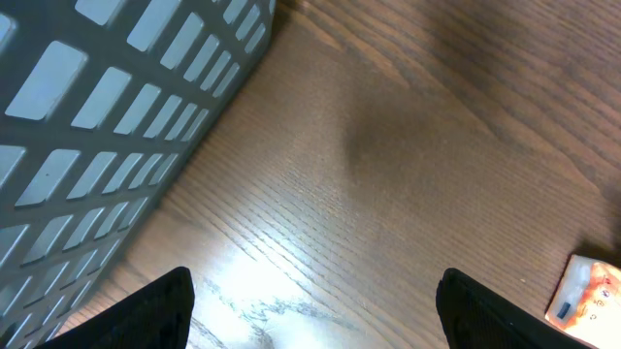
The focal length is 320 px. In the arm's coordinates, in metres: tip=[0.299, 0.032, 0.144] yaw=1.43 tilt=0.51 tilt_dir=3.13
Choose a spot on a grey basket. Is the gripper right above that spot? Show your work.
Grey basket: pixel (126, 69)
Where the gripper would land: (324, 226)
Gap right in the picture ≈ -0.072 m
Gap up in the picture ≈ 0.075 m
Picture right, in the arm's axes = (cos(yaw), sin(yaw)) = (cos(1.43), sin(1.43)) = (0.140, 0.990)
Picture up, in the arm's axes = (-sin(yaw), cos(yaw)) = (-0.990, 0.140)
Move = gap right × picture right + gap up × picture up = -0.072 × (0.140, 0.990) + 0.075 × (-0.990, 0.140) = (-0.084, -0.061) m
New position = tip + move = (0.299, 0.032) + (-0.084, -0.061) = (0.215, -0.029) m
Distance to move = √((-0.084)² + (-0.061)²) = 0.104 m
Lined up (within 0.02 m)? 0.104 ≥ 0.02, so no
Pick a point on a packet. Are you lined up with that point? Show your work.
Packet: pixel (583, 313)
Where the gripper would land: (324, 226)
Gap right in the picture ≈ 0.182 m
Gap up in the picture ≈ -0.055 m
Picture right, in the arm's axes = (cos(yaw), sin(yaw)) = (cos(1.43), sin(1.43)) = (0.140, 0.990)
Picture up, in the arm's axes = (-sin(yaw), cos(yaw)) = (-0.990, 0.140)
Move = gap right × picture right + gap up × picture up = 0.182 × (0.140, 0.990) + (-0.055) × (-0.990, 0.140) = (0.080, 0.172) m
New position = tip + move = (0.299, 0.032) + (0.080, 0.172) = (0.379, 0.204) m
Distance to move = √(0.080² + 0.172²) = 0.190 m
Lined up (within 0.02 m)? 0.190 ≥ 0.02, so no
